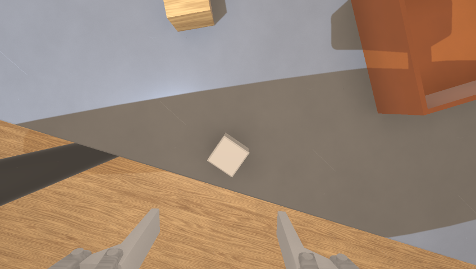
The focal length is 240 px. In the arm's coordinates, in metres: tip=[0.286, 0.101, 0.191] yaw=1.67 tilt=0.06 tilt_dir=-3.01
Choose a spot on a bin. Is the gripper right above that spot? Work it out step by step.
Bin: pixel (434, 49)
Spot straight below the gripper: (226, 170)
Error right in the image ~ 0.219 m
Error up in the image ~ 0.140 m
Image right, in the arm's axes = (cos(yaw), sin(yaw)) = (cos(1.67), sin(1.67)) = (-0.099, 0.995)
Image up, in the arm's axes = (-sin(yaw), cos(yaw)) = (-0.995, -0.099)
Move = error right * image right + error up * image up = 0.219 * (-0.099, 0.995) + 0.140 * (-0.995, -0.099) = (-0.161, 0.204) m
Goal = tip + move = (0.286, 0.101) + (-0.161, 0.204) = (0.125, 0.305) m
Length of the move = sqrt((-0.161)**2 + 0.204**2) = 0.260 m
Lined up (within 0.02 m)? 0.260 >= 0.02, so no
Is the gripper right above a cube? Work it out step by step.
Cube: pixel (228, 154)
Spot straight below the gripper: (226, 170)
Error right in the image ~ 0.003 m
Error up in the image ~ 0.025 m
Image right, in the arm's axes = (cos(yaw), sin(yaw)) = (cos(1.67), sin(1.67)) = (-0.099, 0.995)
Image up, in the arm's axes = (-sin(yaw), cos(yaw)) = (-0.995, -0.099)
Move = error right * image right + error up * image up = 0.003 * (-0.099, 0.995) + 0.025 * (-0.995, -0.099) = (-0.025, 0.001) m
Goal = tip + move = (0.286, 0.101) + (-0.025, 0.001) = (0.261, 0.102) m
Length of the move = sqrt((-0.025)**2 + 0.001**2) = 0.025 m
Lined up (within 0.02 m)? 0.025 >= 0.02, so no
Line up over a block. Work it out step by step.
Block: pixel (189, 14)
Spot straight below the gripper: (226, 170)
Error right in the image ~ -0.035 m
Error up in the image ~ 0.154 m
Image right, in the arm's axes = (cos(yaw), sin(yaw)) = (cos(1.67), sin(1.67)) = (-0.099, 0.995)
Image up, in the arm's axes = (-sin(yaw), cos(yaw)) = (-0.995, -0.099)
Move = error right * image right + error up * image up = -0.035 * (-0.099, 0.995) + 0.154 * (-0.995, -0.099) = (-0.150, -0.050) m
Goal = tip + move = (0.286, 0.101) + (-0.150, -0.050) = (0.136, 0.051) m
Length of the move = sqrt((-0.150)**2 + (-0.050)**2) = 0.158 m
Lined up before moving (within 0.02 m)? 0.158 >= 0.02, so no
